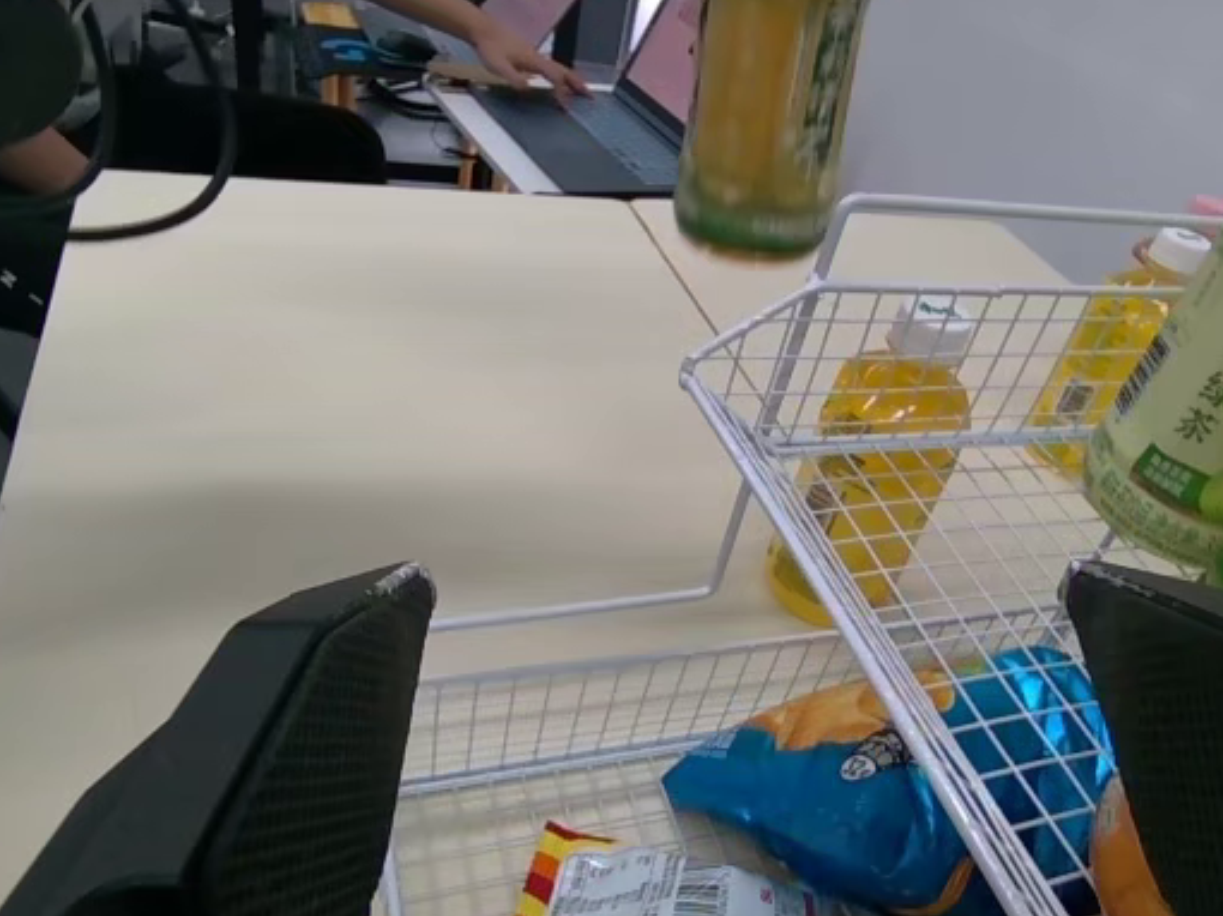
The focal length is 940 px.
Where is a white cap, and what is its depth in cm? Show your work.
Location: (931, 332)
Opposite edges: (890, 329), (974, 329)
Size in pixels = 974 − 890 = 84 px
Actual size ≈ 3.1 cm
Depth = focal length × actual size ÷ size in pixels = 940 × 3.1 ÷ 84 = 34.7 cm
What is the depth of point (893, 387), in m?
0.356
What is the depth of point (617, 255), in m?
0.665
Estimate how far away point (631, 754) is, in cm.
34.8
